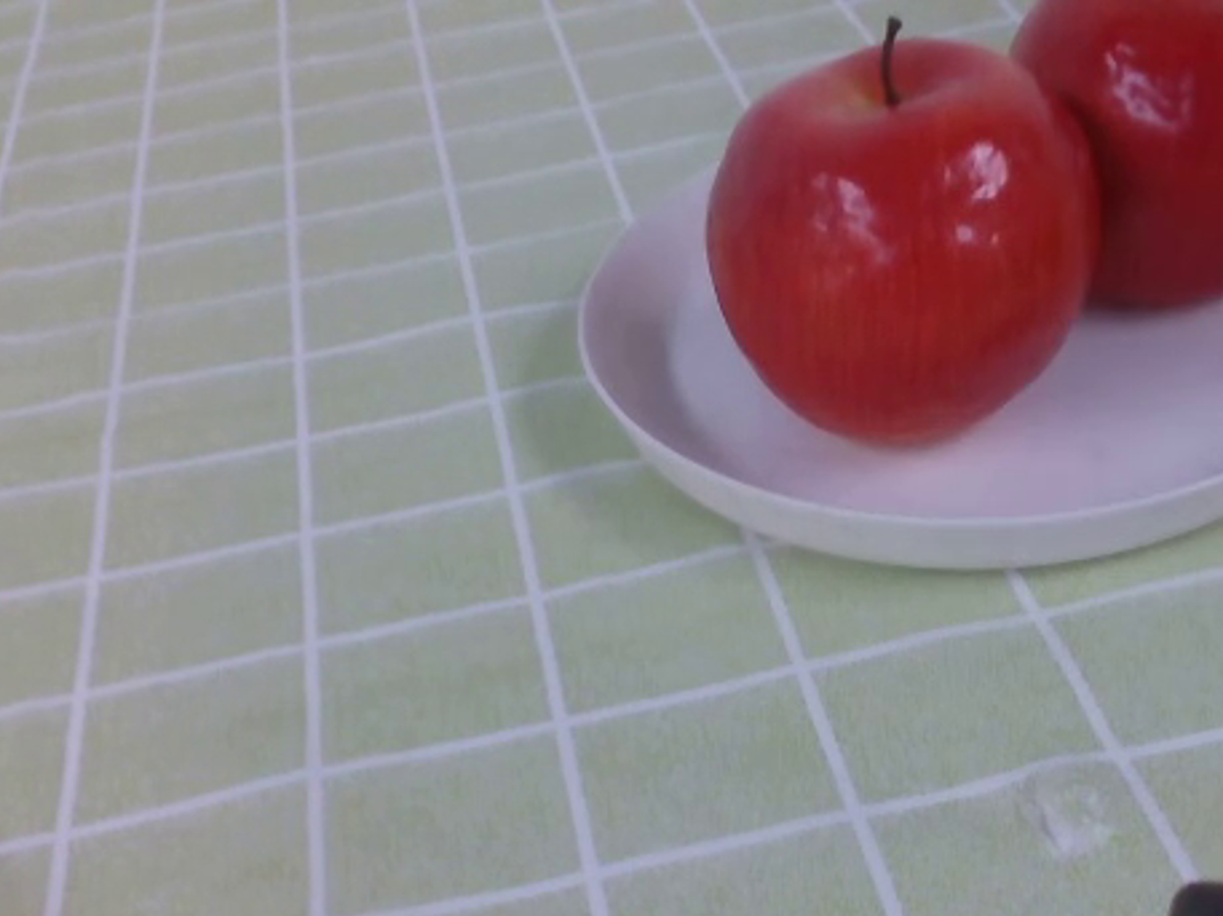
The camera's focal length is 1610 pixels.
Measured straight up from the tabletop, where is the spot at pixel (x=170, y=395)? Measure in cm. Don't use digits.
Zero centimetres
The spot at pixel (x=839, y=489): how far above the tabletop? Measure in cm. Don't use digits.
Zero centimetres
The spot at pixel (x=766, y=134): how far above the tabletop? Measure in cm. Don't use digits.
Seven centimetres
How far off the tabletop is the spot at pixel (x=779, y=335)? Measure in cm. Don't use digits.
Four centimetres
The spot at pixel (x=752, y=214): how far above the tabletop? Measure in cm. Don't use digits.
Six centimetres
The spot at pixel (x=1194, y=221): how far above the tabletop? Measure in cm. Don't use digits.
Four centimetres
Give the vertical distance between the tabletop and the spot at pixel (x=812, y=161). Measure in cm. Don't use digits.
Seven centimetres
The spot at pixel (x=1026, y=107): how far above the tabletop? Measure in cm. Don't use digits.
Seven centimetres
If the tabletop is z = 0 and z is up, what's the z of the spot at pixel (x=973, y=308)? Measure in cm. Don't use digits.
Five centimetres
